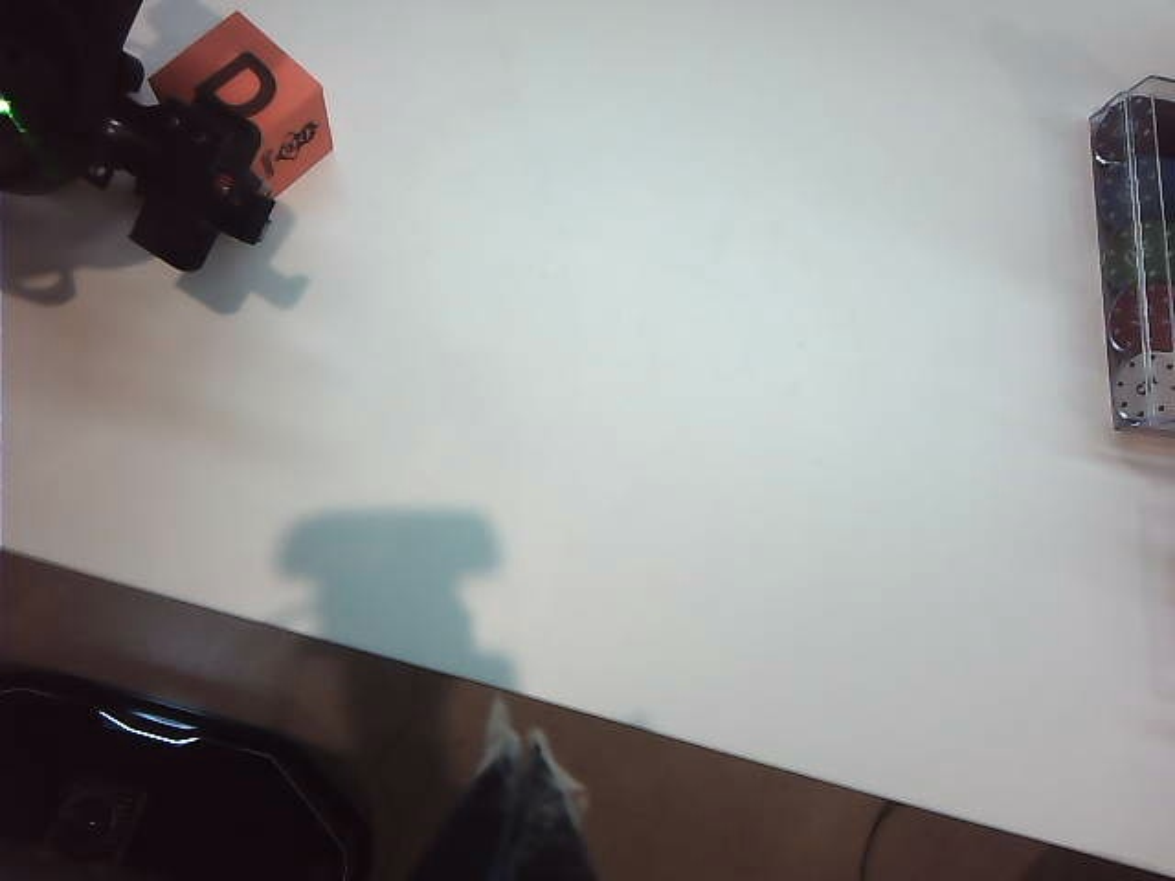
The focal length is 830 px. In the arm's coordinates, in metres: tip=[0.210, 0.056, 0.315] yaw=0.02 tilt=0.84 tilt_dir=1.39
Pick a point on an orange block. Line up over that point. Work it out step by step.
Orange block: pixel (234, 63)
Where the gripper would land: (439, 689)
Offset right in the image ≈ -0.107 m
Offset up in the image ≈ 0.259 m
Image right, in the arm's axes = (cos(yaw), sin(yaw)) = (cos(0.02), sin(0.02)) = (1.000, 0.020)
Image up, in the arm's axes = (-sin(yaw), cos(yaw)) = (-0.020, 1.000)
Move = offset right × image right + offset up × image up = -0.107 × (1.000, 0.020) + 0.259 × (-0.020, 1.000) = (-0.112, 0.257) m
Goal = tip + move = (0.210, 0.056) + (-0.112, 0.257) = (0.098, 0.313) m
Distance to move = √((-0.112)² + 0.257²) = 0.280 m
Lined up before moving (within 0.02 m)? 0.280 ≥ 0.02, so no
